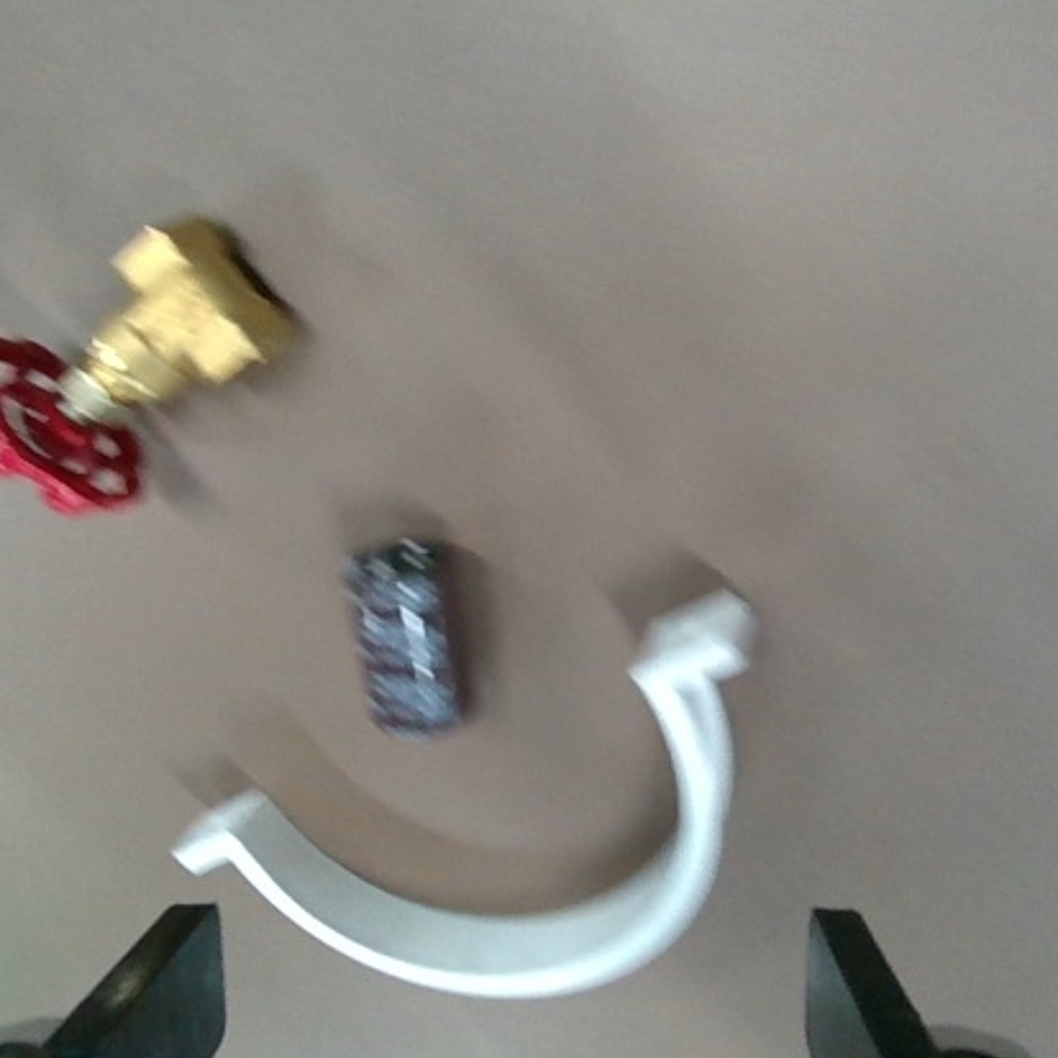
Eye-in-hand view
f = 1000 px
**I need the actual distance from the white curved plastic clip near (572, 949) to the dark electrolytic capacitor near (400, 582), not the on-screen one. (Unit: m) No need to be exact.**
About 0.13 m

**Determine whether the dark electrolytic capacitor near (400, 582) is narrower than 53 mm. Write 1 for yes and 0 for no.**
1

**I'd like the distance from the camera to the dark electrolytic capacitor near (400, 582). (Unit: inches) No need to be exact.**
About 10 in

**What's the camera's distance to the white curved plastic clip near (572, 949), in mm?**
About 302 mm

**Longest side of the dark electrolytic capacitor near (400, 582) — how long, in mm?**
About 52 mm

